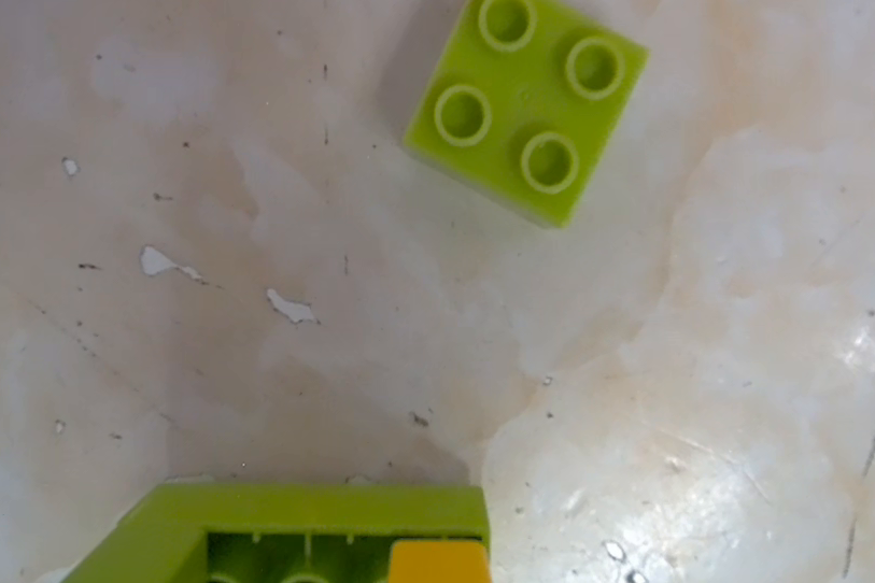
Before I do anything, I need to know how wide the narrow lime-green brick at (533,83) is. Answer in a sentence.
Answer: The real-world width of the narrow lime-green brick at (533,83) is close to 3.1 cm.
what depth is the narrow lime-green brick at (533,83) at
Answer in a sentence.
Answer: From the viewpoint of this photo, the narrow lime-green brick at (533,83) is 12.3 cm away.
